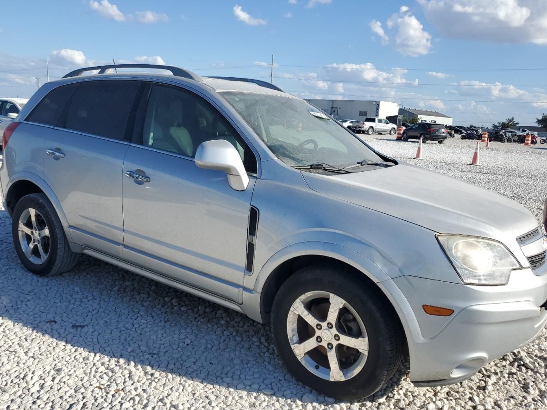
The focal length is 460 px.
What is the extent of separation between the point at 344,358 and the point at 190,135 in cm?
179

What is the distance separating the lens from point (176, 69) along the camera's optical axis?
3495 millimetres

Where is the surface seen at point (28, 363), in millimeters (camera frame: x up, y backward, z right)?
(-989, -2868, -1530)

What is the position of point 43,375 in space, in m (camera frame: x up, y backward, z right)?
(-1.02, -2.75, -1.37)

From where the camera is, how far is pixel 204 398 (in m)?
2.60

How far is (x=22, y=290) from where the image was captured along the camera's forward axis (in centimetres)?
388

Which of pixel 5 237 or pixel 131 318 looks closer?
pixel 131 318

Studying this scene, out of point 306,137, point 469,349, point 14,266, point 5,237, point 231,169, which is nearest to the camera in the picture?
point 469,349

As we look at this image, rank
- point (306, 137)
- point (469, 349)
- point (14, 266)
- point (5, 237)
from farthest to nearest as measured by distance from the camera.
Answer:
point (5, 237)
point (14, 266)
point (306, 137)
point (469, 349)

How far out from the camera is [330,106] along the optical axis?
69434mm

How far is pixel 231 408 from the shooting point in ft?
8.28

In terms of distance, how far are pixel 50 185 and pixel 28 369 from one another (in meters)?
1.61

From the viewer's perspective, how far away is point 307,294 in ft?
8.46

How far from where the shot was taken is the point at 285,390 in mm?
2714

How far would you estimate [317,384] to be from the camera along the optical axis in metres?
2.63

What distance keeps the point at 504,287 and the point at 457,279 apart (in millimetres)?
275

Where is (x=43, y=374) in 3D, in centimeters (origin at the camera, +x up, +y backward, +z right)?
(-102, -276, -138)

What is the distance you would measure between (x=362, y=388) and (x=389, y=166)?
1674 millimetres

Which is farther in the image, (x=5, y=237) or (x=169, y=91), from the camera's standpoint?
(x=5, y=237)

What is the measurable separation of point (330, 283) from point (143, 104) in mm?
2030

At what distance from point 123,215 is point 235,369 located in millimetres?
1375

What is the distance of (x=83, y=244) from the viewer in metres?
3.77
